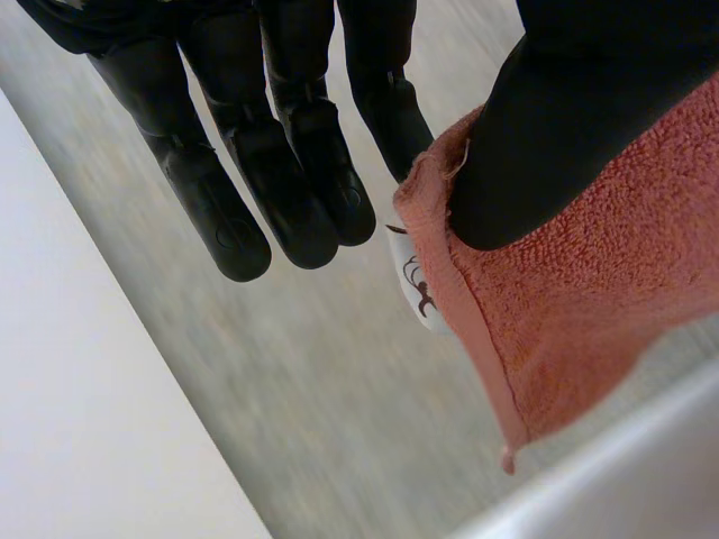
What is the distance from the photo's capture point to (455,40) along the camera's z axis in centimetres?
49.4

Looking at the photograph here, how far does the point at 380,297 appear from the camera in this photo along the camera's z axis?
0.53 m

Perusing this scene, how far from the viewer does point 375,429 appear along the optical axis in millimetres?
537

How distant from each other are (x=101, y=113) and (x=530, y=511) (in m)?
0.63

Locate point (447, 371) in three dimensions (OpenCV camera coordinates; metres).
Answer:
(0.105, 0.119, 0.534)

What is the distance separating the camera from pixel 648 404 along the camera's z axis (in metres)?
0.50

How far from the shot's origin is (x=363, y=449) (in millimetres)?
539

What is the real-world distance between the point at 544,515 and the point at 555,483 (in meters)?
0.05

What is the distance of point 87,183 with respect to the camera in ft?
1.61

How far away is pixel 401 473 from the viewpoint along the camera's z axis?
0.54 m

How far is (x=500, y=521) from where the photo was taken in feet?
1.55

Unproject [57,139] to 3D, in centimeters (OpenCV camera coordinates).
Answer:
(-33.6, -14.8, 48.5)

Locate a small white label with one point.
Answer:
[418, 294]

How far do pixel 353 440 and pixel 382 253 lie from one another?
23.2 centimetres

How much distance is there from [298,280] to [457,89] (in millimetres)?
285
